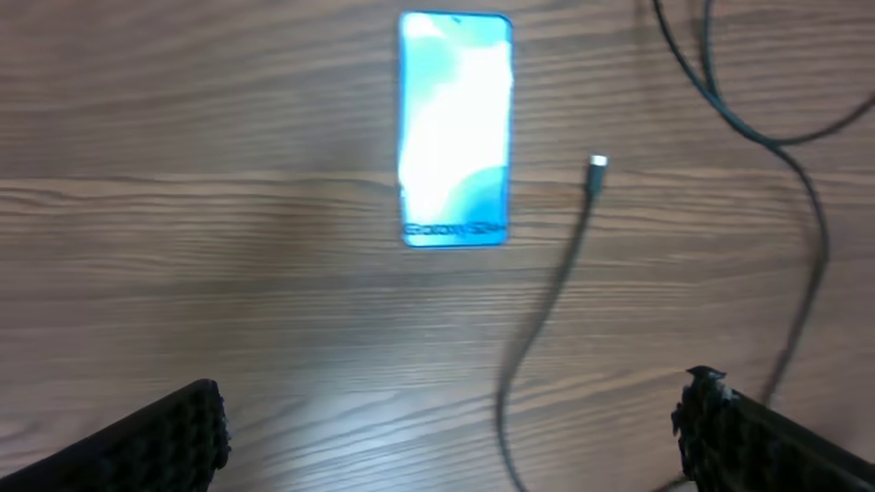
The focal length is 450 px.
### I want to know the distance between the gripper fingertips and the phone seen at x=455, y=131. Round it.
24 cm

